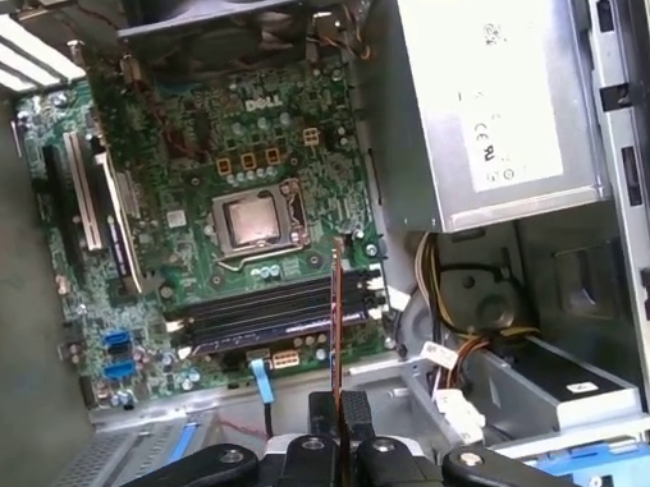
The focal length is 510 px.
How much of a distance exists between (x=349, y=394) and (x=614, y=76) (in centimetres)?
18.5

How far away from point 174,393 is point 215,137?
197mm

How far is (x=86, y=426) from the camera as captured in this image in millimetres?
371

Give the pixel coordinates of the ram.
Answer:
(337, 315)

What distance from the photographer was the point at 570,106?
0.240 m

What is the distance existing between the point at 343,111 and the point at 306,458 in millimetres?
304

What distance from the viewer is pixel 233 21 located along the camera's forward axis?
0.244 meters

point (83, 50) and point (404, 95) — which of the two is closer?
point (404, 95)

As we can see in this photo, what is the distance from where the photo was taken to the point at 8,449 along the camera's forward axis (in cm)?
27.7

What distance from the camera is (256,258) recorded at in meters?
0.374

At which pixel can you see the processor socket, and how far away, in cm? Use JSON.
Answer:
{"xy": [255, 217], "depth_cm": 37.1}

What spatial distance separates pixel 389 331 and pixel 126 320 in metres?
0.200

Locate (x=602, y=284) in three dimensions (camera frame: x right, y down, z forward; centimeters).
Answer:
(13.2, 2.0, 24.6)

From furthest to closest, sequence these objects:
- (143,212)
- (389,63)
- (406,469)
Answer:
(143,212), (389,63), (406,469)

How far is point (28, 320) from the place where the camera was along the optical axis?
32.7cm

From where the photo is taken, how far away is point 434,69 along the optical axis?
236 mm

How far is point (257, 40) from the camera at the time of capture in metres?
0.276

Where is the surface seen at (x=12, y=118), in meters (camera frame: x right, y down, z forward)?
(-0.232, -0.093, 0.361)

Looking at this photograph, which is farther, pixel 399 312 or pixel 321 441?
pixel 399 312
